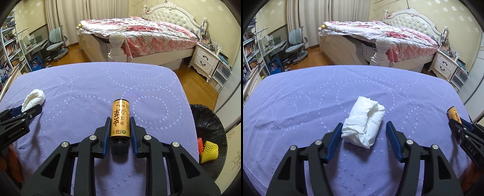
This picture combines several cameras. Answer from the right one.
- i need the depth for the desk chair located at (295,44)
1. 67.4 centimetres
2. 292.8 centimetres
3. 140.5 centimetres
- 3. 140.5 centimetres
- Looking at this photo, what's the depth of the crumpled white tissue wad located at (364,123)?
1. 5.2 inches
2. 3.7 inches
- 2. 3.7 inches
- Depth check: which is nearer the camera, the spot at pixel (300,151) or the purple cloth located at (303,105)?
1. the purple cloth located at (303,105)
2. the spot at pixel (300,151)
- 2. the spot at pixel (300,151)
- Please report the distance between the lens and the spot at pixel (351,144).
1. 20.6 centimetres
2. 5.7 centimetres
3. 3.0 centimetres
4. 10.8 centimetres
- 4. 10.8 centimetres
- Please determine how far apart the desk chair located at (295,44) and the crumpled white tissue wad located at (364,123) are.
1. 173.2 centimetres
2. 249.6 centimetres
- 2. 249.6 centimetres
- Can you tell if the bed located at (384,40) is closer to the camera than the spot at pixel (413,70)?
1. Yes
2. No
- 1. Yes
